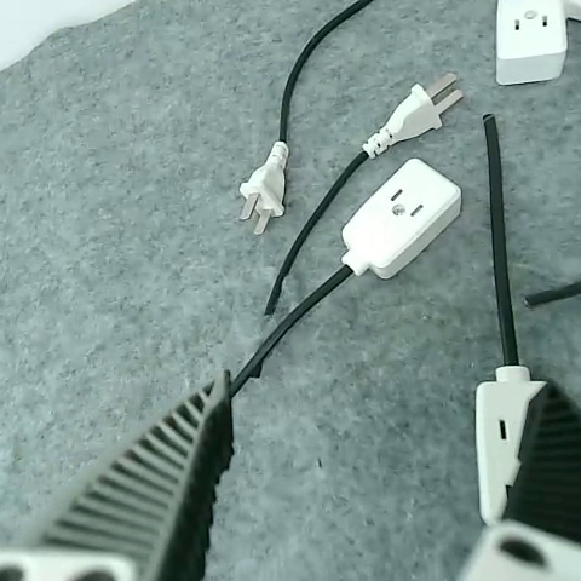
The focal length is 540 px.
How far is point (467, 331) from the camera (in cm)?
23.5
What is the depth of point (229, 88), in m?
0.333
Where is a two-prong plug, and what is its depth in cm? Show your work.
Position in the image: (264, 193)
Edges: (241, 185), (285, 189)
Apparent size = sqrt((285 - 241)**2 + (189 - 185)**2) = 44 px
Physical size ~ 2.3 cm
Depth = focal length * physical size / apparent size = 540 * 2.3 / 44 = 28.2 cm
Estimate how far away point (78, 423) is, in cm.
26.9
